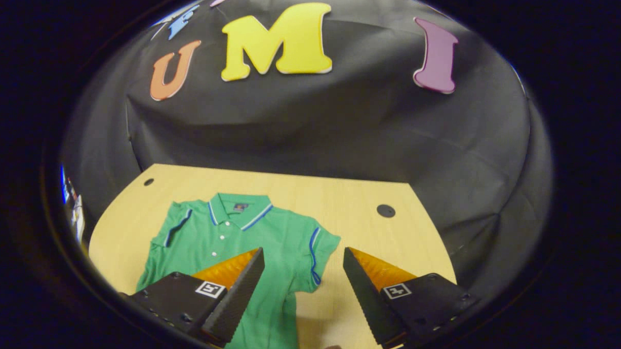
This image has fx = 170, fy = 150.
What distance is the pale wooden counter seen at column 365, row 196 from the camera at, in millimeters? approximately 443 millimeters
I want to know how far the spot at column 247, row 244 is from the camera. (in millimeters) approximately 277 millimeters
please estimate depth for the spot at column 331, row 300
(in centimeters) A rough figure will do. approximately 19 centimeters
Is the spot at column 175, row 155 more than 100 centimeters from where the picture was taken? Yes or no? no
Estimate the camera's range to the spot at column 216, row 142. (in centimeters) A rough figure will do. approximately 51 centimeters
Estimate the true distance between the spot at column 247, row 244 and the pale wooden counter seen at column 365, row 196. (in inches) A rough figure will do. approximately 13 inches
